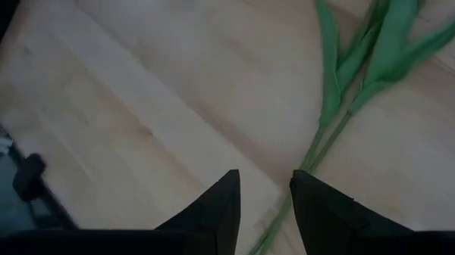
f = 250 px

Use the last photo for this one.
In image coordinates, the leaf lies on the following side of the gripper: right.
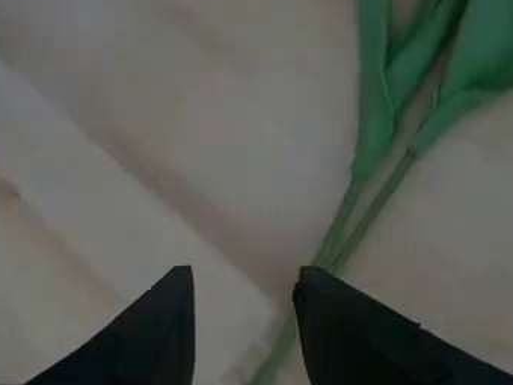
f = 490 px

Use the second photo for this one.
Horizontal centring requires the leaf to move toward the left.
